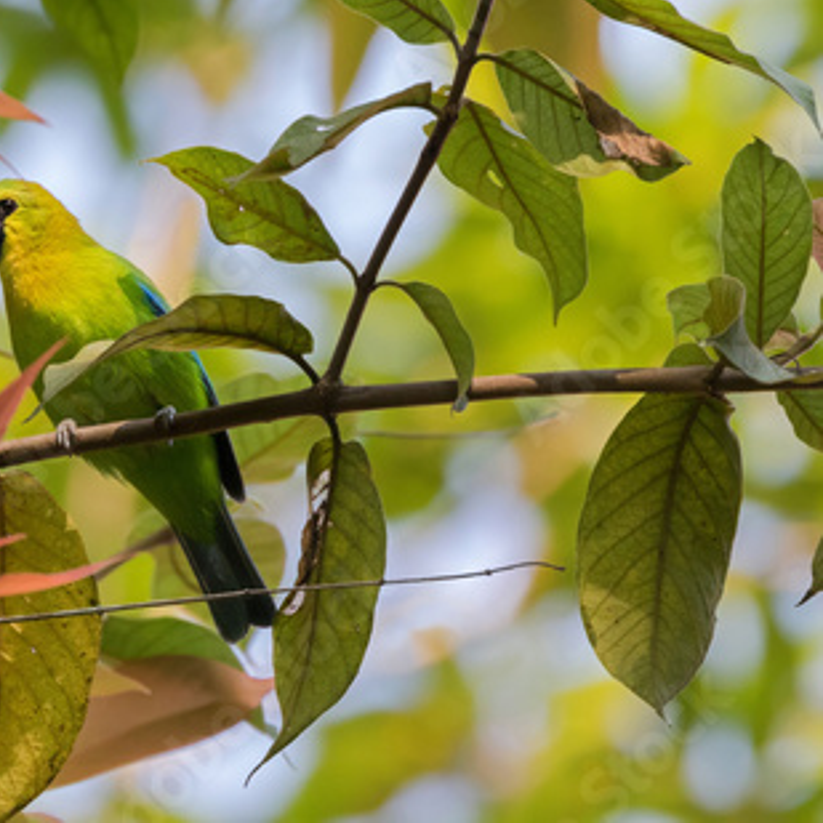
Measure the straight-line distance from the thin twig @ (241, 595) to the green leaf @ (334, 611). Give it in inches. 1.6
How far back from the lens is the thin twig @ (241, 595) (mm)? 688
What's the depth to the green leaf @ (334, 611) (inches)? 28.1
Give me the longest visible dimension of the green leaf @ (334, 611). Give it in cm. 10.7
